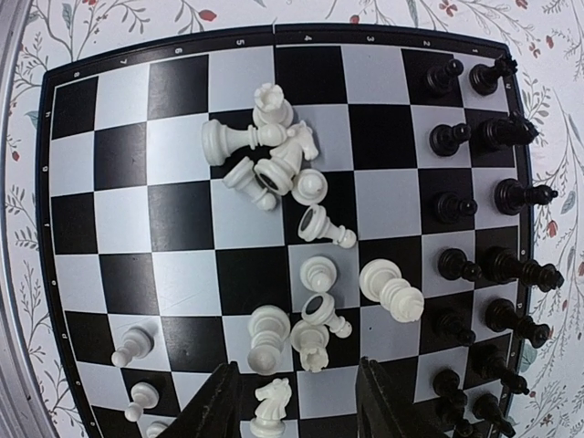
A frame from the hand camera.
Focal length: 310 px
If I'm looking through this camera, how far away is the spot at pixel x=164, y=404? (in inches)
5.4 in
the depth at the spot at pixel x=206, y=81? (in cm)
13.4 cm
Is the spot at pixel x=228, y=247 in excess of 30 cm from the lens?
no
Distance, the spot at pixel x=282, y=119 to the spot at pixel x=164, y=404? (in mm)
158 mm
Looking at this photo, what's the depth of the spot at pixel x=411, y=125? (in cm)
13.7 cm
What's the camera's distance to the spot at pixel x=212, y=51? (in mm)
134 mm
